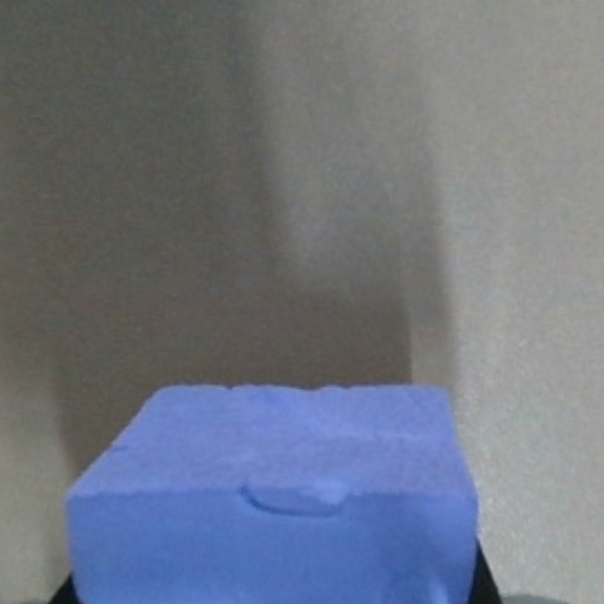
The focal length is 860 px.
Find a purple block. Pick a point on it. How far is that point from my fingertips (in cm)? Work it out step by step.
Where the fingertips would meet: pixel (288, 545), depth ≈ 16.4 cm
Purple block: pixel (275, 549), depth ≈ 11.4 cm
Forward = object depth - fingertip depth = 11.4 - 16.4 = -5.0 cm
Right of the fingertips ≈ 0.2 cm
Down from the fingertips ≈ -1.8 cm
Distance = √(forward² + right² + down²) = √((-5.0)² + 0.2² + (-1.8)²) = 5.3 cm
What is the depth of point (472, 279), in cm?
19.1
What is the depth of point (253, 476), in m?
0.117
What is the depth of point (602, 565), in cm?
19.7
